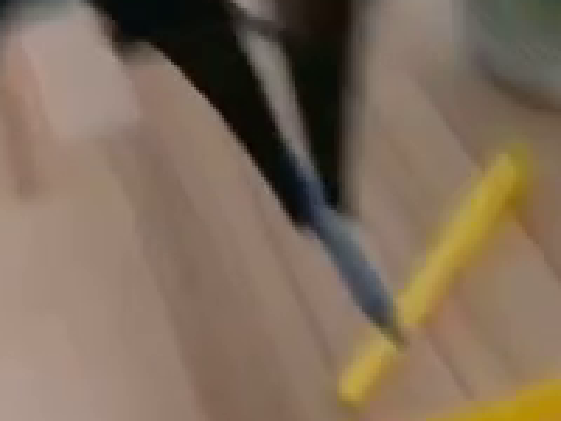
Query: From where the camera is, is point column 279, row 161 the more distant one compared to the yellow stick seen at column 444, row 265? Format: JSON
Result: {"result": false}
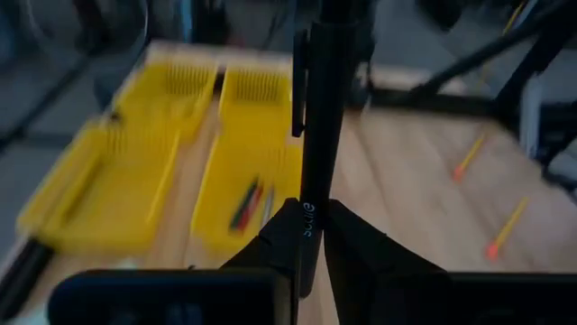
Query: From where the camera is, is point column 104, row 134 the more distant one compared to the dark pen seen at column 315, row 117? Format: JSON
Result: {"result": true}
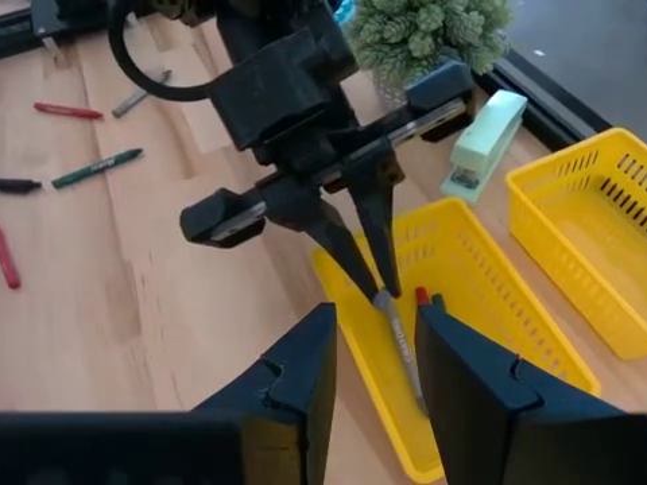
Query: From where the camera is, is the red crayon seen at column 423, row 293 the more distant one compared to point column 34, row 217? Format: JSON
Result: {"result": false}
